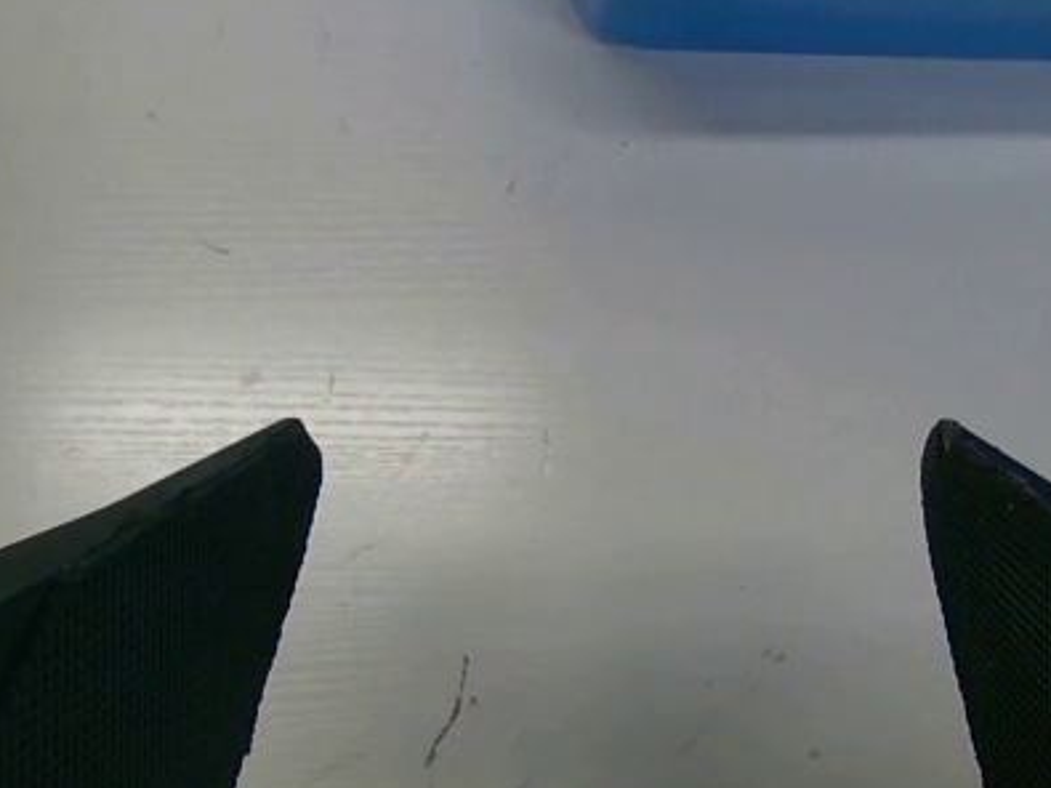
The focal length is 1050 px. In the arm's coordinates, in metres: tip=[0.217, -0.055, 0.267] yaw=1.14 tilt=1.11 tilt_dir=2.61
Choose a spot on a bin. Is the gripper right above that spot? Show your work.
Bin: pixel (1004, 3)
Where the gripper would land: (511, 504)
Error right in the image ≈ 0.179 m
Error up in the image ≈ 0.191 m
Image right, in the arm's axes = (cos(yaw), sin(yaw)) = (cos(1.14), sin(1.14)) = (0.418, 0.909)
Image up, in the arm's axes = (-sin(yaw), cos(yaw)) = (-0.909, 0.418)
Move = error right × image right + error up × image up = 0.179 × (0.418, 0.909) + 0.191 × (-0.909, 0.418) = (-0.099, 0.243) m
Goal = tip + move = (0.217, -0.055) + (-0.099, 0.243) = (0.118, 0.188) m
Distance to move = √((-0.099)² + 0.243²) = 0.262 m
Lined up (within 0.02 m)? 0.262 ≥ 0.02, so no
